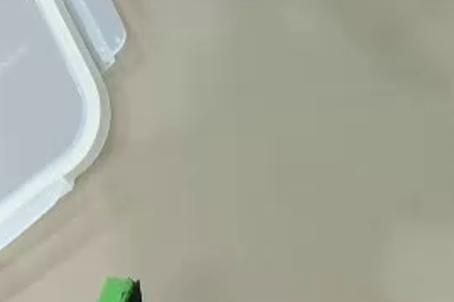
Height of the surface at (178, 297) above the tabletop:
0.0 cm
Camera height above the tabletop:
25.3 cm
